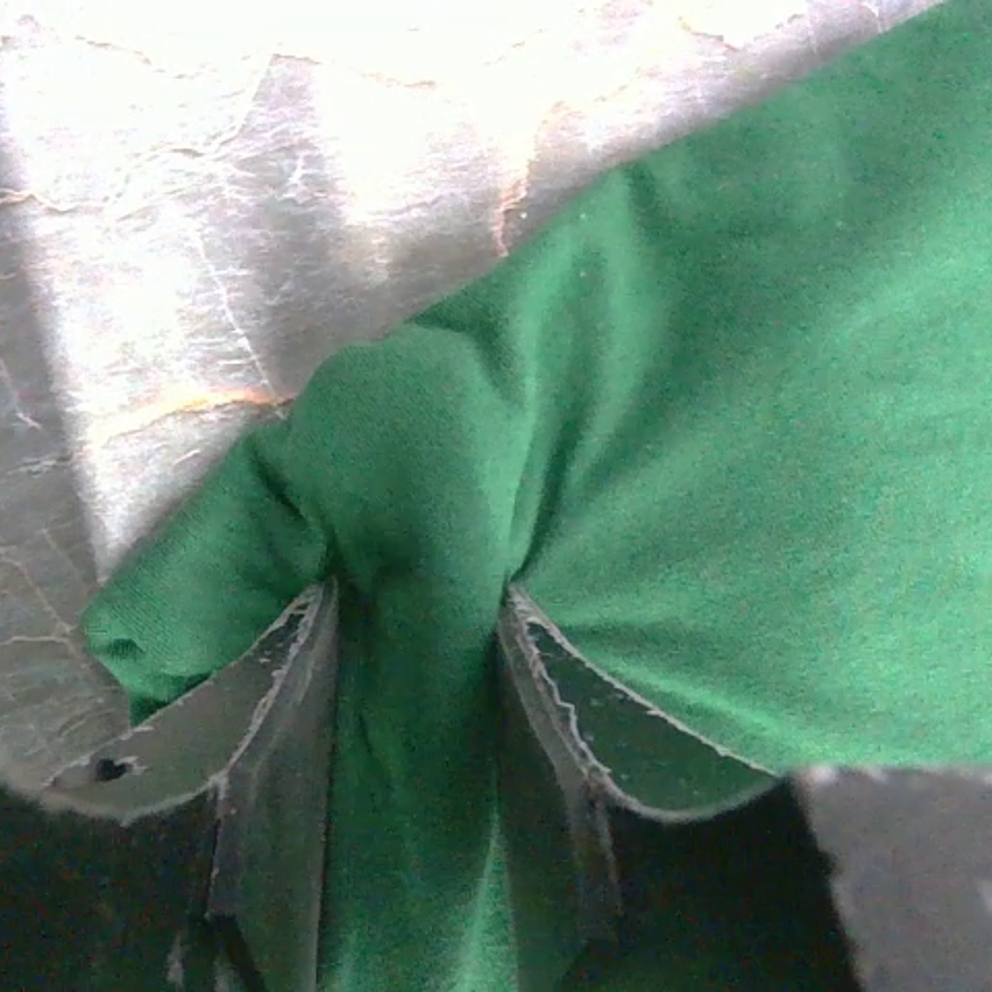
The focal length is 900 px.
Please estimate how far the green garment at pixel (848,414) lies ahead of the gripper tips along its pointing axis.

4.2 cm

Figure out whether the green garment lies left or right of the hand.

right

